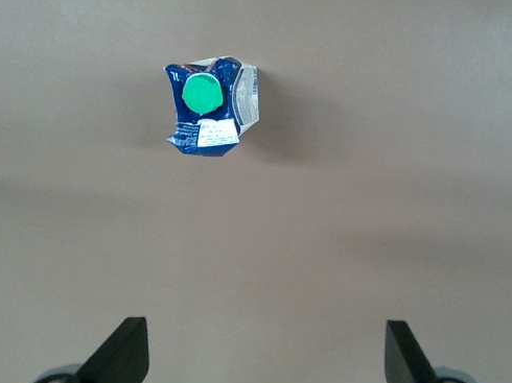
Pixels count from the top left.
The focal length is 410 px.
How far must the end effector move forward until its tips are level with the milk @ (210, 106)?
Roughly 0.189 metres ahead of the tips.
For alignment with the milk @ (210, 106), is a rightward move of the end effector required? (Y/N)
N
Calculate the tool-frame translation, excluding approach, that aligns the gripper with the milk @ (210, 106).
Move the gripper 0.060 metres to the left and 0.103 metres up.
